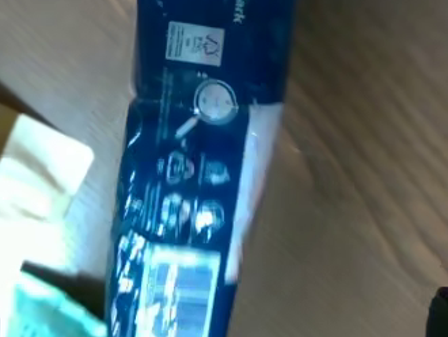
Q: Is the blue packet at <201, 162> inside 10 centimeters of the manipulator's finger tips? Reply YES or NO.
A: YES
